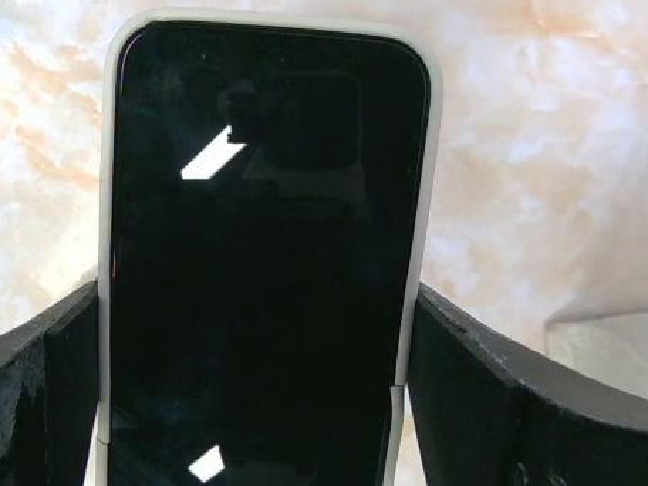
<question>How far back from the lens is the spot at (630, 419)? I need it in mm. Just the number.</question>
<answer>66</answer>
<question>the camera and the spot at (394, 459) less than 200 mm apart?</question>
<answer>Yes</answer>
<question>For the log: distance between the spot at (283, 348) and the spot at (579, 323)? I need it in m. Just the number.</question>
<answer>0.194</answer>
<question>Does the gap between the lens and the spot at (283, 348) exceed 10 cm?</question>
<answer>Yes</answer>
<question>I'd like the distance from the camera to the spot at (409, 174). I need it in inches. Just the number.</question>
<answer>4.9</answer>
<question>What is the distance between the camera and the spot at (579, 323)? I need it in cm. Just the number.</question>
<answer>27.5</answer>
